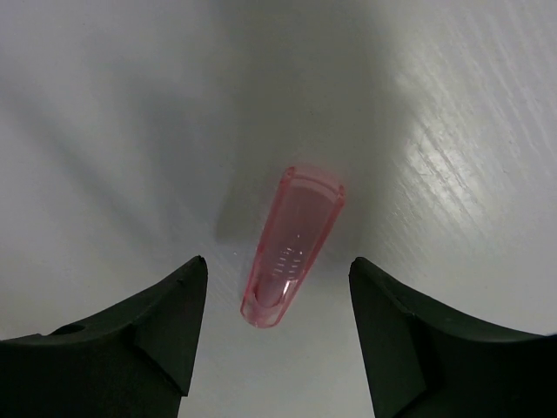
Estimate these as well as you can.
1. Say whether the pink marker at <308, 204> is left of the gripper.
no
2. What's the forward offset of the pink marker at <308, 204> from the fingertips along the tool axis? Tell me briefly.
Close to 1.1 cm.
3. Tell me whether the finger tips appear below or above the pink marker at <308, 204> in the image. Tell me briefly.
The finger tips appear below the pink marker at <308, 204> in the image.
